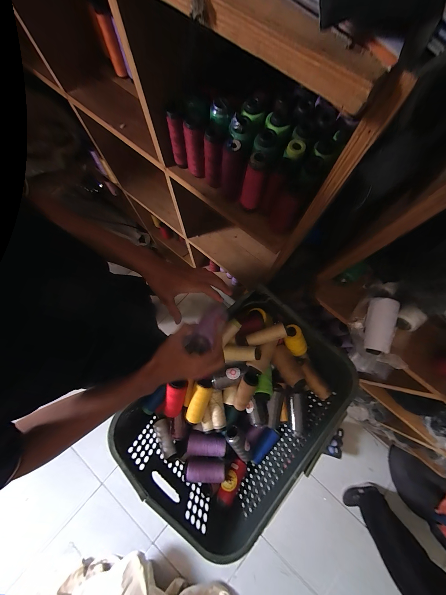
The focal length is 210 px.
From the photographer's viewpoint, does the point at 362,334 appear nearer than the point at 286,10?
No

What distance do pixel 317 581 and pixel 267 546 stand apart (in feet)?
0.965

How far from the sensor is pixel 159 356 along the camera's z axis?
355mm

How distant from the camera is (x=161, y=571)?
103.8 cm

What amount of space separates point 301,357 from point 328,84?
59.0 cm

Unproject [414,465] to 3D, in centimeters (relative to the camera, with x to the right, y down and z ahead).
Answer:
(93.5, 81.9, 104.8)

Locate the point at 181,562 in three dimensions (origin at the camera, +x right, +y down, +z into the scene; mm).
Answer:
(-212, 1340, 1085)

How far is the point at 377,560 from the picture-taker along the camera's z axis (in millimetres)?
1049

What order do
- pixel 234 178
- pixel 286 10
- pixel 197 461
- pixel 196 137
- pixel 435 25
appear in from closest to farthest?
pixel 435 25 < pixel 286 10 < pixel 196 137 < pixel 234 178 < pixel 197 461

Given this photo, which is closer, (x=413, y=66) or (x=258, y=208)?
(x=413, y=66)

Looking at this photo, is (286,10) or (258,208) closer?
(286,10)

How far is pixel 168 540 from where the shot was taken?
1.118 metres

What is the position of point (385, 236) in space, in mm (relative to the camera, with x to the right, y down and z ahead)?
(217, -81, 286)

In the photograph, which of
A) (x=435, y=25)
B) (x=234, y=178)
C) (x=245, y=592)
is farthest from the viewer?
(x=245, y=592)

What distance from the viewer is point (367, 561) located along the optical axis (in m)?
1.069

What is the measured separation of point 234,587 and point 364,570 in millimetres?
658

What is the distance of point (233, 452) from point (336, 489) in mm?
1037

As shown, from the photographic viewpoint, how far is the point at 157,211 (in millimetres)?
811

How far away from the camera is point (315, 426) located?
0.574m

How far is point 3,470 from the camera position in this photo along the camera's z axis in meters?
1.503

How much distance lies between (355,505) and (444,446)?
2.872 ft

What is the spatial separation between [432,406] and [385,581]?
114.5cm

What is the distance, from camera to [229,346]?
1.851 feet
